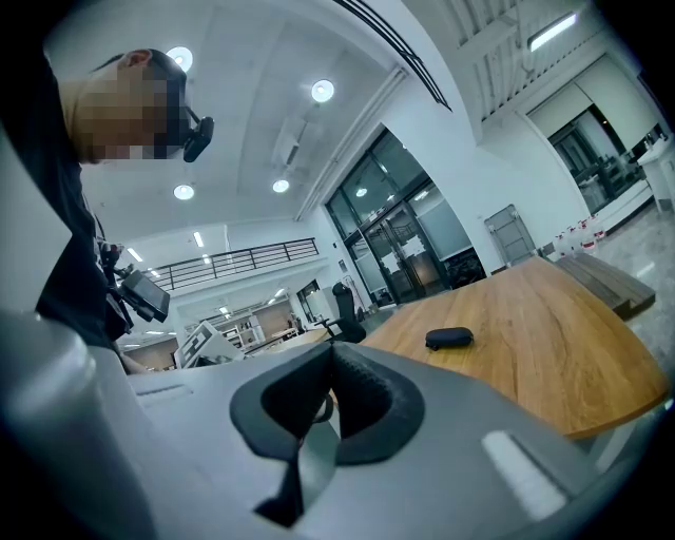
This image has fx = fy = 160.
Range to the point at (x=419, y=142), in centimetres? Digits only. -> 258.4
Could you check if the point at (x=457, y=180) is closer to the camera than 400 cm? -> Yes
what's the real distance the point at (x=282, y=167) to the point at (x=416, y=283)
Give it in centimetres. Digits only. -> 516.0
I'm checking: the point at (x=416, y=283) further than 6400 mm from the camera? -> No
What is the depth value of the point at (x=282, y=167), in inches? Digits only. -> 172.8
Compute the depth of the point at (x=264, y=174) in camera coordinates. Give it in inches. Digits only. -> 176.2
